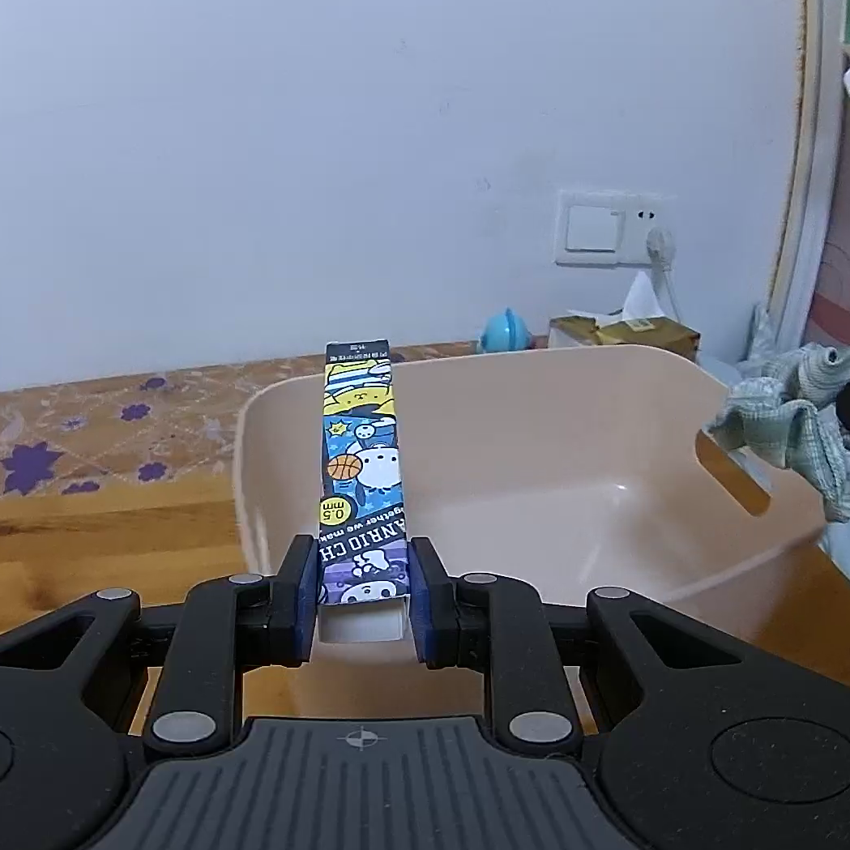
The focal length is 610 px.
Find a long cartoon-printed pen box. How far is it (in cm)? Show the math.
Location: (362, 443)
Edge pixels: (320, 496), (404, 492)
Size in the image = √((404 - 320)² + (496 - 492)²) = 84 px
Real size ≈ 2.1 cm
Depth = focal length · real size / size in the image = 610 · 2.1 / 84 = 15.2 cm
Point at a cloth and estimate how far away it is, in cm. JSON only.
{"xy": [803, 428], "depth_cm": 17.9}
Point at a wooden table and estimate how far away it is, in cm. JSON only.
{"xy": [40, 548], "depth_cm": 38.8}
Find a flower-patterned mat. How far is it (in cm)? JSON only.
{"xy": [81, 434], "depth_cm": 51.8}
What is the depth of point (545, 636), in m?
0.082
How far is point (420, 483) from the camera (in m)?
0.403
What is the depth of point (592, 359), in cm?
38.9
